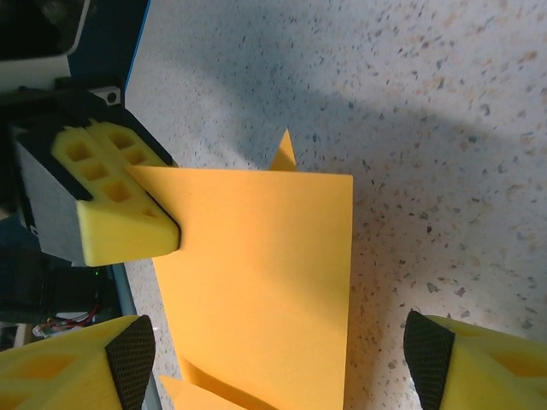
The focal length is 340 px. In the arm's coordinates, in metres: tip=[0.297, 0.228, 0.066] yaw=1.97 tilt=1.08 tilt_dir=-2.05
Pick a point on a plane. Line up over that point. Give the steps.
Plane: at (265, 282)
Spot straight below the gripper: (344, 328)
Gap right in the picture ≈ -0.025 m
Gap up in the picture ≈ 0.016 m
Picture right, in the arm's axes = (cos(yaw), sin(yaw)) = (cos(1.97), sin(1.97)) = (-0.389, 0.921)
Picture up, in the arm's axes = (-sin(yaw), cos(yaw)) = (-0.921, -0.389)
Move = gap right × picture right + gap up × picture up = -0.025 × (-0.389, 0.921) + 0.016 × (-0.921, -0.389) = (-0.005, -0.029) m
Goal = tip + move = (0.297, 0.228) + (-0.005, -0.029) = (0.292, 0.199) m
Length of the move = √((-0.005)² + (-0.029)²) = 0.029 m
Lined up already (within 0.02 m)? 0.029 ≥ 0.02, so no
